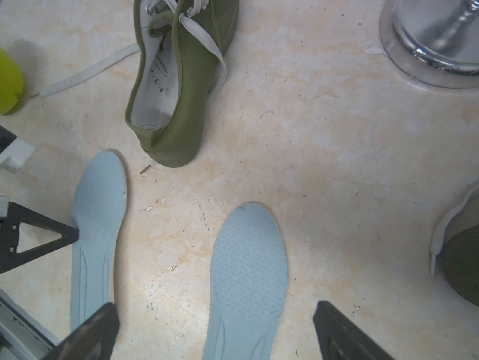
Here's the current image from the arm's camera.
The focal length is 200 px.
Taken left-right from the claw, the olive green shoe near (183,31) is located 4 centimetres to the left.
Along the gripper's pointing direction, the insole near (249,259) lies ahead of the fingertips by 10 centimetres.
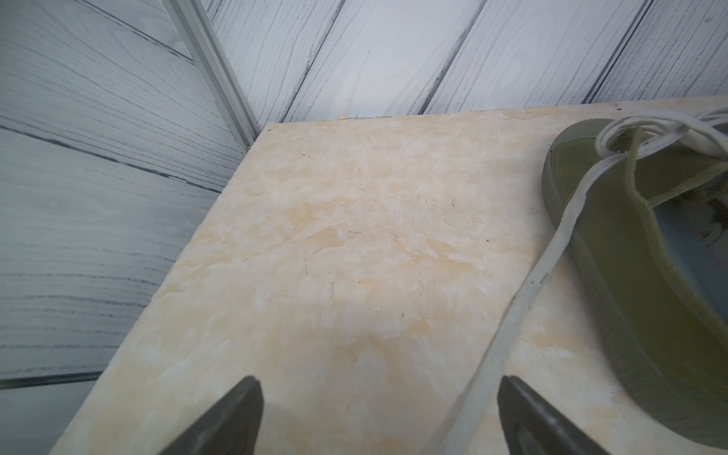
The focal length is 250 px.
Taken left-right from the claw, the shoe near (648,240) is located 16 centimetres to the right.
Along the gripper's pointing direction, the shoe near (648,240) lies ahead of the fingertips by 7 centimetres.
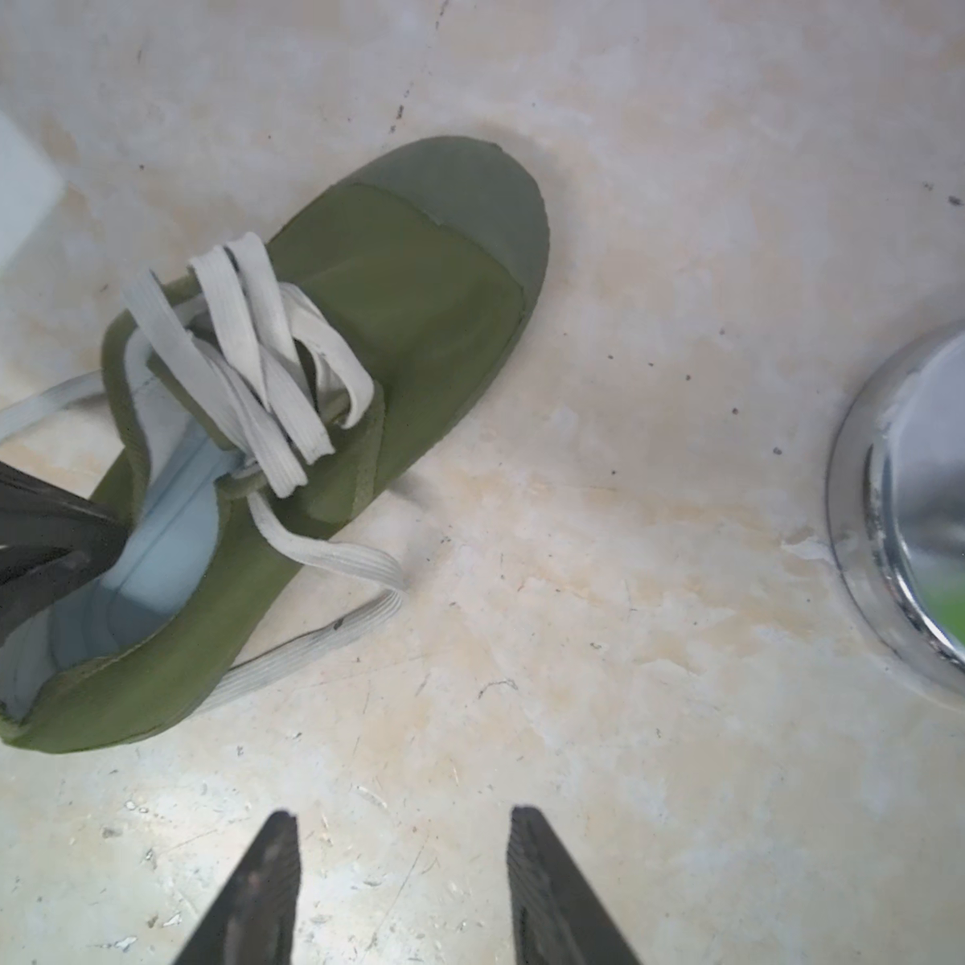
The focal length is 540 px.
Taken left-right from the claw, the green shoe is located 2 centimetres to the left.
Along the gripper's pointing direction, the green shoe lies ahead of the fingertips by 12 centimetres.
